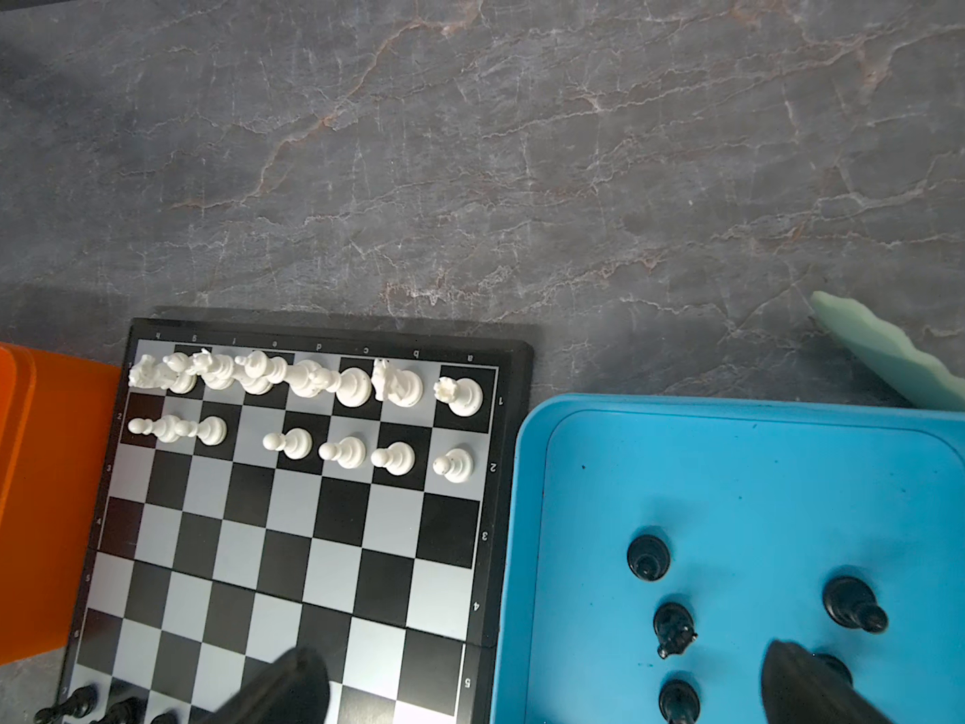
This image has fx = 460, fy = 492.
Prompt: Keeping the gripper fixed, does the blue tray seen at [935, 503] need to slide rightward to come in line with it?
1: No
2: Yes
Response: 1

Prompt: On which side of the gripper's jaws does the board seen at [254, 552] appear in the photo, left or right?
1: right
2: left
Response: 2

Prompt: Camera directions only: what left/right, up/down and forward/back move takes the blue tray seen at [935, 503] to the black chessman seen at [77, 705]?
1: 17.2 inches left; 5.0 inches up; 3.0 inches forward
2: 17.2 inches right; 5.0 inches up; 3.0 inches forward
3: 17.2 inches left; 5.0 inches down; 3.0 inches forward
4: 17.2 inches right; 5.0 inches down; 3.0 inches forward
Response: 3

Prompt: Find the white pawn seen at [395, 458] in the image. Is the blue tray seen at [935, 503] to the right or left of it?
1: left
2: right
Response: 2

